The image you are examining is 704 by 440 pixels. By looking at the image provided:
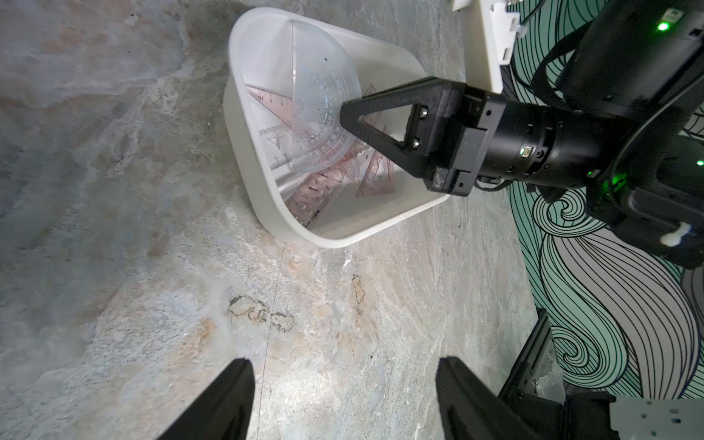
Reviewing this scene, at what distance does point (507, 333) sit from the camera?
49.2cm

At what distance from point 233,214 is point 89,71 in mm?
117

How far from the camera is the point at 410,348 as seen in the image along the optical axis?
0.999 ft

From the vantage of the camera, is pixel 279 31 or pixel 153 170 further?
pixel 279 31

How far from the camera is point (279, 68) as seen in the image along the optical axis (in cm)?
21.7

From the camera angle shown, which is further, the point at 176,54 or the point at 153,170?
the point at 176,54

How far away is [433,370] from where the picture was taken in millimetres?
326

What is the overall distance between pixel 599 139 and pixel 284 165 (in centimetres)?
25.1

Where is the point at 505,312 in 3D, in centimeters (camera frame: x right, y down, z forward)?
(30.1, 17.0, 50.3)

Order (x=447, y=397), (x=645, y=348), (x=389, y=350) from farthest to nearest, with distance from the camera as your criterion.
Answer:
1. (x=645, y=348)
2. (x=389, y=350)
3. (x=447, y=397)

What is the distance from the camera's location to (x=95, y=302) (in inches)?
5.47

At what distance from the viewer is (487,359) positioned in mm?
424

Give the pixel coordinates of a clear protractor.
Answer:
(321, 92)

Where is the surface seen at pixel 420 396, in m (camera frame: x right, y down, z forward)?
(0.081, 0.198, 0.302)

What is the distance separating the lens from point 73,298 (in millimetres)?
134

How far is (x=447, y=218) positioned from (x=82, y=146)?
0.413m

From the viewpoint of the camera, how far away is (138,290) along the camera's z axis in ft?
0.500

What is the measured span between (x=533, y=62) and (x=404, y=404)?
2.334 ft
